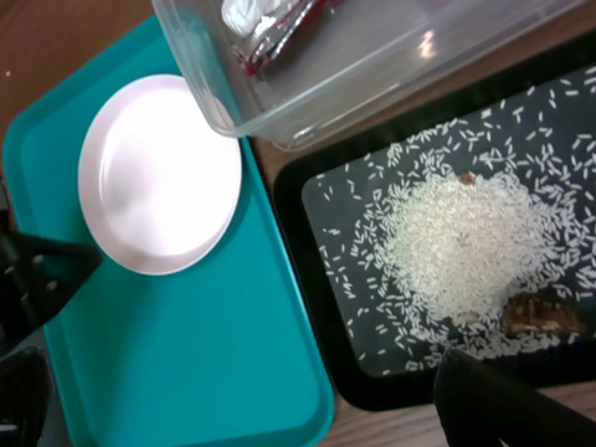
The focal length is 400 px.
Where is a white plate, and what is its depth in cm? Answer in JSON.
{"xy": [160, 167], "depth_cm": 39.4}
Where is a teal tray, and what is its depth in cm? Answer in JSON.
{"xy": [188, 361], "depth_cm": 38.6}
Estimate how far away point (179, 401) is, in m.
0.390
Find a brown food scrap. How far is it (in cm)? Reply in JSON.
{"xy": [538, 311], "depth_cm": 25.6}
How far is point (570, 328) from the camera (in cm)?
24.6
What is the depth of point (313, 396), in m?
0.332
